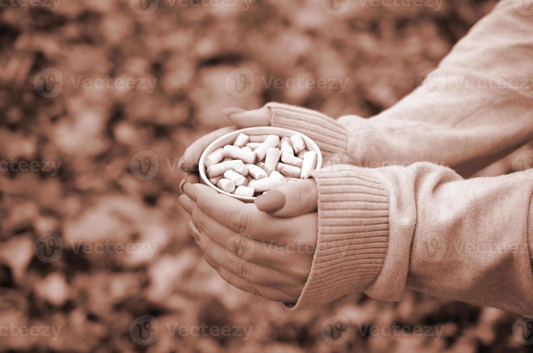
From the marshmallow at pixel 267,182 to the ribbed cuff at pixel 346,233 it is sixty-two millimetres.
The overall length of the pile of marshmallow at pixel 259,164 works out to seventy-nine millimetres.
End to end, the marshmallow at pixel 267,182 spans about twenty-four millimetres.
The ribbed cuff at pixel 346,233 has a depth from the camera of three hundred one millimetres.
